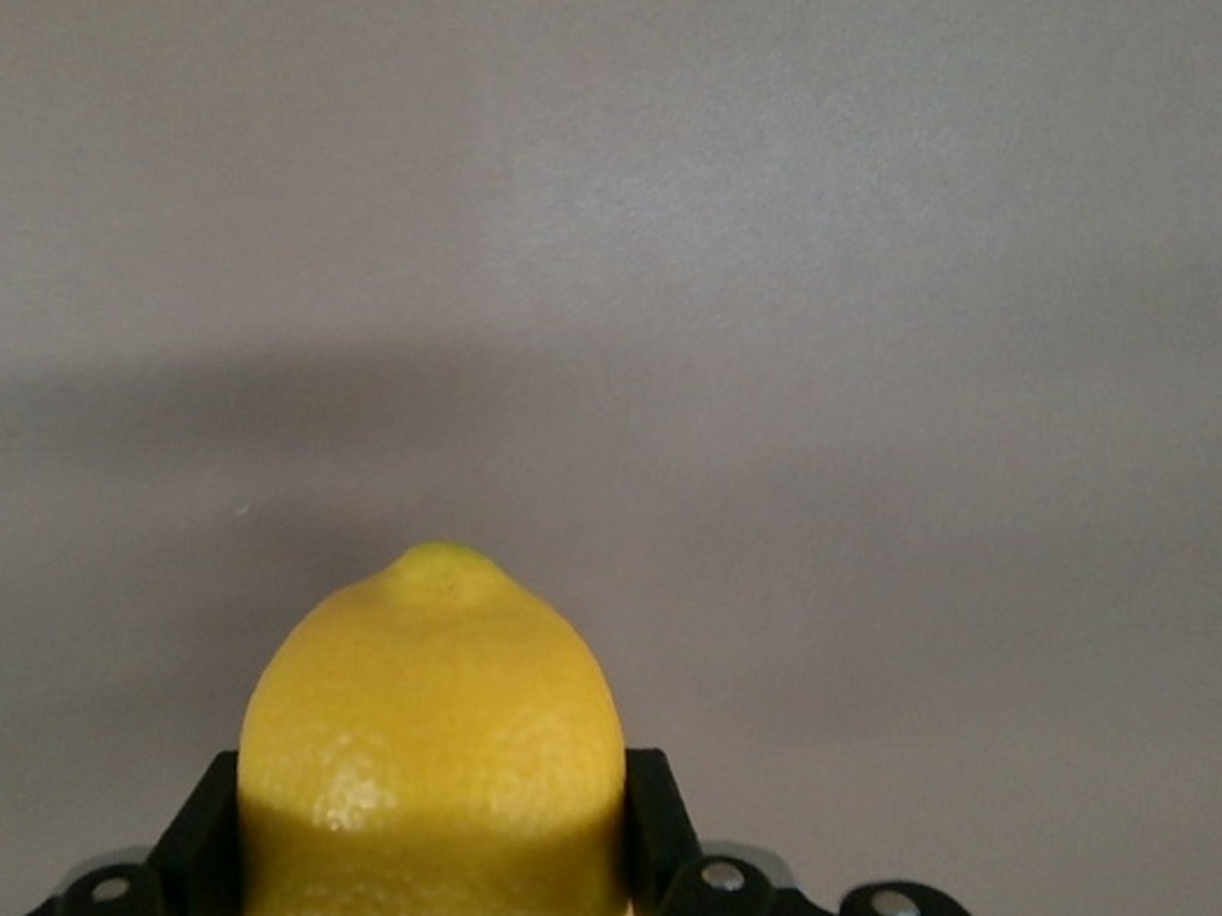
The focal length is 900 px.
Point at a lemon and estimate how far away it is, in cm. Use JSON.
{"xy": [430, 782], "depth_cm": 12.1}
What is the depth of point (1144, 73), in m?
0.245
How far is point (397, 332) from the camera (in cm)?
26.4
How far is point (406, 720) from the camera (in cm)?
12.5
